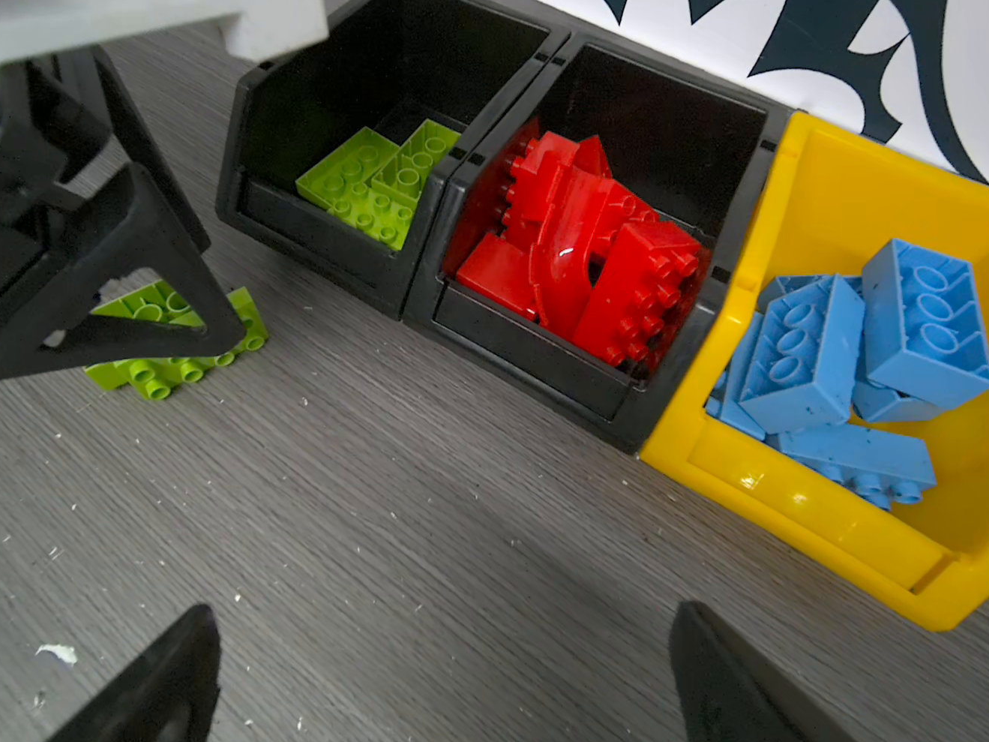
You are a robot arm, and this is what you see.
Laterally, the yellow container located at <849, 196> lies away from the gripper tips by 194 millimeters right.
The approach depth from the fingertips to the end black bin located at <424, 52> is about 321 millimeters.
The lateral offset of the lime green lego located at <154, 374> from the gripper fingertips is 145 millimeters left.
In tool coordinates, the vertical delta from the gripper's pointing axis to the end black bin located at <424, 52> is 97 millimeters up.
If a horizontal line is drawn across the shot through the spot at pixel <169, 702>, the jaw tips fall above it.
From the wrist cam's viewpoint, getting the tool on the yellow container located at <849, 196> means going up.
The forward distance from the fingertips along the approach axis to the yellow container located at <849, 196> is 196 millimeters.
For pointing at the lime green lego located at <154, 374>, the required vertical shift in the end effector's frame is down.
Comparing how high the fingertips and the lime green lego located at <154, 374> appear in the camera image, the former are lower.
